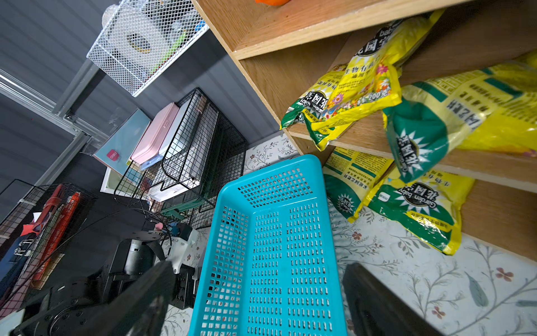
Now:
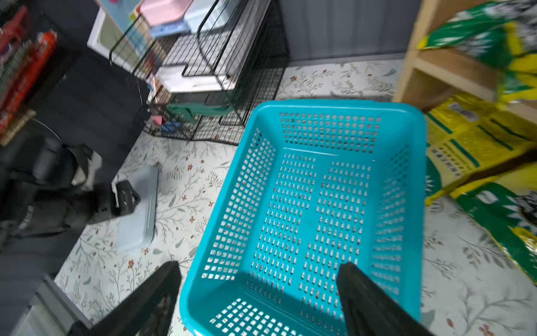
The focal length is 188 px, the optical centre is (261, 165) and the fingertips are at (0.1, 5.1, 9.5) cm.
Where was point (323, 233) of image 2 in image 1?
[296, 275]
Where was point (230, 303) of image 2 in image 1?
out of view
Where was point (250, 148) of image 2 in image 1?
[222, 223]
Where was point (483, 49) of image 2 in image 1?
[304, 121]
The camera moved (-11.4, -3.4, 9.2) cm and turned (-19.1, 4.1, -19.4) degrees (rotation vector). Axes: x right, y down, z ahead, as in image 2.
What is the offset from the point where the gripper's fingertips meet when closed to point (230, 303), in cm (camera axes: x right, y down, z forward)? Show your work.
Same point in image 1: out of view, so can't triangulate
Depth ≈ 28.8 cm
Right of the camera ≈ -4.8 cm
Down from the camera ≈ 19.7 cm
From the fingertips = (right, down, depth) - fingertips = (-4.8, 19.7, 28.8) - (0.1, 5.1, 9.5) = (-4.9, 14.6, 19.3) cm
Between the fingers? no
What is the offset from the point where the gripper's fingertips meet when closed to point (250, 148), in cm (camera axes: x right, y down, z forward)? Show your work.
Same point in image 1: (222, 223)
Lens distortion: small
With the camera's turn undone = (222, 223) rotated by (19.1, -4.1, 19.4) degrees = (203, 142)
Parallax in x = 203 - 250 = -47 px
Pixels from centre = 203 - 261 = -58 px
Depth = (focal length × move right - pixels from centre × move ahead) / parallax = (188 × (-11.4) - (-58) × 9.2) / (-47) = (-2143.2 - (-533.6)) / (-47) = -1609.6 / (-47) = 34.2 cm
Right of the camera ≈ -2.0 cm
Down from the camera ≈ -2.9 cm
From the fingertips = (right, down, depth) - fingertips = (-2.0, -2.9, 34.2) - (0.1, 5.1, 9.5) = (-2.1, -8.0, 24.7) cm
Between the fingers? no
